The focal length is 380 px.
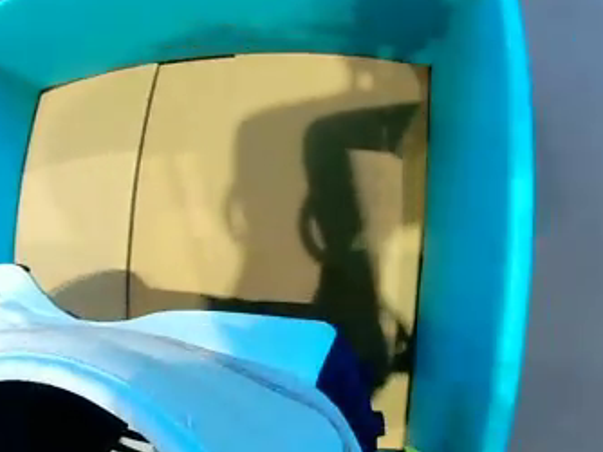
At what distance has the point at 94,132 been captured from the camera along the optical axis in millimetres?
287

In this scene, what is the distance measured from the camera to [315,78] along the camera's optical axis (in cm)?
26.7

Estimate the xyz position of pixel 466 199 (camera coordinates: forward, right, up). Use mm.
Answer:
(159, 73, 14)

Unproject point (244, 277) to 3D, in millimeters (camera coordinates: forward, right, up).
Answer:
(255, -39, -34)

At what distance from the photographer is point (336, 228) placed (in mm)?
252

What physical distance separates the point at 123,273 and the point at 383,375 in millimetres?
205

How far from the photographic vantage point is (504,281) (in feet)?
0.360

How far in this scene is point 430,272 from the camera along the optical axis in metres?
0.215

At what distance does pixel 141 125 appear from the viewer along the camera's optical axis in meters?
0.281

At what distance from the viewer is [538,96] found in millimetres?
249

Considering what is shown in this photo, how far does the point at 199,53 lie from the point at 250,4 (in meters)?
0.076

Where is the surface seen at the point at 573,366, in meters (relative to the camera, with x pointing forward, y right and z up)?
(0.225, 0.208, -0.101)

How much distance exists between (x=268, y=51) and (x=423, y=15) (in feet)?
0.389

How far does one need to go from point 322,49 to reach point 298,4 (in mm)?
55

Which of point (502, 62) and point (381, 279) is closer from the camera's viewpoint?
point (502, 62)

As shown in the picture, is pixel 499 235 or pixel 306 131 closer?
pixel 499 235

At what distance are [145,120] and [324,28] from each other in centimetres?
15.0

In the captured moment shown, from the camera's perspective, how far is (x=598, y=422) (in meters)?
0.214

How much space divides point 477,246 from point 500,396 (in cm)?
6.0

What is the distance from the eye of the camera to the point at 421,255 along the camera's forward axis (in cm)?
24.3

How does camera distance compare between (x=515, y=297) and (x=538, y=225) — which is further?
(x=538, y=225)
